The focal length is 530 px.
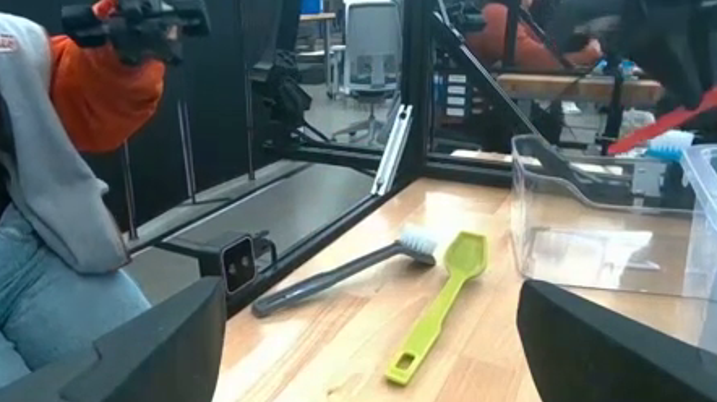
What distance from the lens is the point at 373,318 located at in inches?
17.60

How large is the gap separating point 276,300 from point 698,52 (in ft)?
1.258

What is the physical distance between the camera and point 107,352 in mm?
69

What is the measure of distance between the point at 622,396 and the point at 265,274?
0.466 meters

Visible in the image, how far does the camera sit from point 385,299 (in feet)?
1.560

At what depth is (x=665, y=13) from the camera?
1.367ft

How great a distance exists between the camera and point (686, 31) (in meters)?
0.414

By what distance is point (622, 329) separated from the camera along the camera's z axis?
82 millimetres

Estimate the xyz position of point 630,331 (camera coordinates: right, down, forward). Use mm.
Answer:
(41, 20, 82)

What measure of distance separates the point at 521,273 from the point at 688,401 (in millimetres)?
483

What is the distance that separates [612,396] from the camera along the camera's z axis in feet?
0.255

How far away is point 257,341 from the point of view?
41.4cm

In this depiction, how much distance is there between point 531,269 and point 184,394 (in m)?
0.493

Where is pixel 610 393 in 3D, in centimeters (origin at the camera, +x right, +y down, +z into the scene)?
(3.7, 2.8, 7.8)

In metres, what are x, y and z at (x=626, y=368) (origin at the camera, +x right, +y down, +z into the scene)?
(0.037, 0.024, 0.075)

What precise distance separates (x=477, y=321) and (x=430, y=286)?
2.69 inches

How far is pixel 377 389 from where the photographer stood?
361 millimetres
